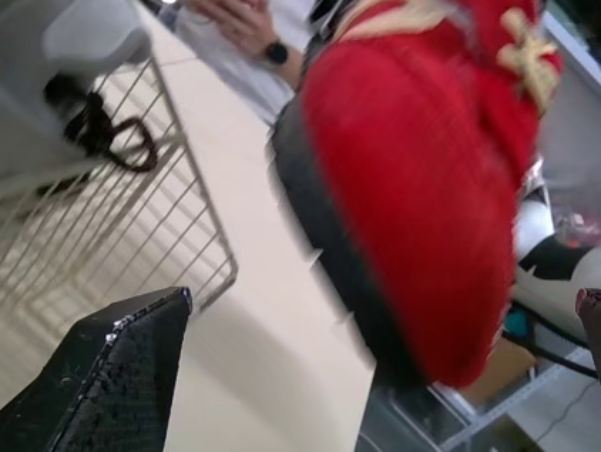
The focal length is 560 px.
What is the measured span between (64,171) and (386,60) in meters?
0.12

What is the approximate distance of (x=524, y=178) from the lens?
172 millimetres

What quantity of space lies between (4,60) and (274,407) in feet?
0.98

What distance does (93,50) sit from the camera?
0.606 ft

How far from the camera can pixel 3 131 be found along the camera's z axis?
0.19 m

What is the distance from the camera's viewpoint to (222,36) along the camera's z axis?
40.22 inches

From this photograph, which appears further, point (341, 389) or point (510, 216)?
point (341, 389)

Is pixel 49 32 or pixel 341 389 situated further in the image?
pixel 341 389

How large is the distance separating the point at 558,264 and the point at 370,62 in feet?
0.87

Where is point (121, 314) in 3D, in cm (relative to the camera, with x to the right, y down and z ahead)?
(-2.5, 1.3, 8.0)

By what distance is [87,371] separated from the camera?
67 mm

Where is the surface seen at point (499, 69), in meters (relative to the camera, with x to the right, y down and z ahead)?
(0.063, -0.049, 0.176)

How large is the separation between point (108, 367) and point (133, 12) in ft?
0.52

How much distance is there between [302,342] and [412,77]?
0.36m

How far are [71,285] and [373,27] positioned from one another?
25.8cm

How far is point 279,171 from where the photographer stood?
16.6 cm

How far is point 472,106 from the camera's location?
0.16 meters

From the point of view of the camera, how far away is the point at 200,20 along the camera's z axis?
1.03m

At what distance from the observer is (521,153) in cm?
16.7

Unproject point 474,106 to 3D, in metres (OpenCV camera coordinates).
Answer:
(0.052, -0.035, 0.165)
